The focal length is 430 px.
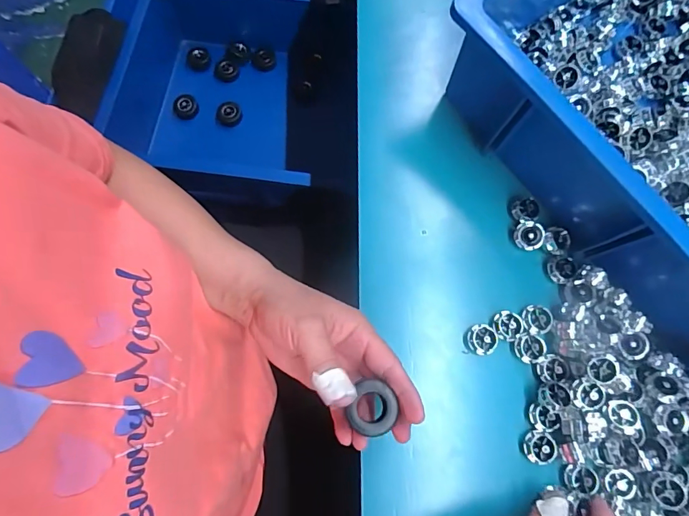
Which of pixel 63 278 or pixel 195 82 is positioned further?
pixel 195 82

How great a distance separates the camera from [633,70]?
422 mm

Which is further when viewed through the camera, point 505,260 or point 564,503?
point 505,260

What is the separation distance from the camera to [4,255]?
19.7cm

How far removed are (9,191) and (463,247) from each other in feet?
1.103

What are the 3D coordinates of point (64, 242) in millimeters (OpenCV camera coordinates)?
(-150, -9, 225)

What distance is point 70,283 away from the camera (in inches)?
8.78

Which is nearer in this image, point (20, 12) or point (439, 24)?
point (439, 24)

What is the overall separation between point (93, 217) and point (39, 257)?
0.133ft

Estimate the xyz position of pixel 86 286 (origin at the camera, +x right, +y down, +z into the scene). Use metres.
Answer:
(-0.141, 0.016, 0.230)

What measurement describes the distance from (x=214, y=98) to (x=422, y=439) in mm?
617

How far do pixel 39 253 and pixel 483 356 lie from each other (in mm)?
324

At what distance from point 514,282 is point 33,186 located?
1.191 feet

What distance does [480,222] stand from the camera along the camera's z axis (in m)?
0.407

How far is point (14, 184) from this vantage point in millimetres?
206

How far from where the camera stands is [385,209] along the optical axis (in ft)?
1.314

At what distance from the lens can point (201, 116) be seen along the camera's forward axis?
0.703m

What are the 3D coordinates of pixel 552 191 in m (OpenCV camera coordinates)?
(0.192, -0.062, 0.398)

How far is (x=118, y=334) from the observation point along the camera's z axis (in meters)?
0.238

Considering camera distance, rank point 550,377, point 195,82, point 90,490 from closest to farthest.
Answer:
point 90,490 → point 550,377 → point 195,82

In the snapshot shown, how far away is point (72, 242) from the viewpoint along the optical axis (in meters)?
0.228

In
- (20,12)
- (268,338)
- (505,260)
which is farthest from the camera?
(20,12)

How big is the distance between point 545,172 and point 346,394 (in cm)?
26.4
